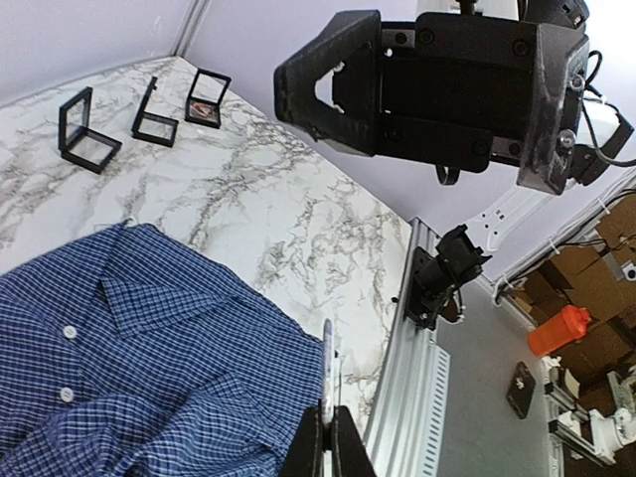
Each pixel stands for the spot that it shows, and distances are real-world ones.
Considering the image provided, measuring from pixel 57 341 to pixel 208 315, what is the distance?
16.8 cm

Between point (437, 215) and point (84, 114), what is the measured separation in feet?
2.413

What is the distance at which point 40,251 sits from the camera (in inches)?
10.81

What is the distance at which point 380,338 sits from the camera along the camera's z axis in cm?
47.9

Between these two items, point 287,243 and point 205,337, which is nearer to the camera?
point 205,337

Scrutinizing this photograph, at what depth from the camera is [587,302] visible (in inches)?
73.80

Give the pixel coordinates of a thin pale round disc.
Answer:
(326, 363)

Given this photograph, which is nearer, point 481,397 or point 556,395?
point 481,397

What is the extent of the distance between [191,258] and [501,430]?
58.8 cm

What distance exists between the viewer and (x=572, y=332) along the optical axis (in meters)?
0.647

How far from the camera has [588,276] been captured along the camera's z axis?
5.860 ft

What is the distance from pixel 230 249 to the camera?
0.431 meters

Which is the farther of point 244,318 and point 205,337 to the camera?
point 244,318

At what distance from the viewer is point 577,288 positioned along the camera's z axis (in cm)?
185.6

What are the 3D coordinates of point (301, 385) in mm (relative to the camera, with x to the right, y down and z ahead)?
(-26, 160, 360)

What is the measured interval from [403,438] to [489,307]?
1.507 ft

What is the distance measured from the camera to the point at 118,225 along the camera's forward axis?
1.048 ft

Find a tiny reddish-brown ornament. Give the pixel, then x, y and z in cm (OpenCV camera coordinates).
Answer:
(202, 106), at (-23.1, -26.1, 57.0)

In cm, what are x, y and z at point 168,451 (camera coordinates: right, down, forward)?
(-8.8, 11.6, 15.0)
